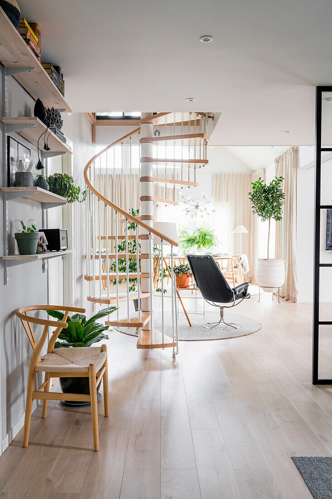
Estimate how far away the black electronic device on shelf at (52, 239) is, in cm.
281.6
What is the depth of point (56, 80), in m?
2.688
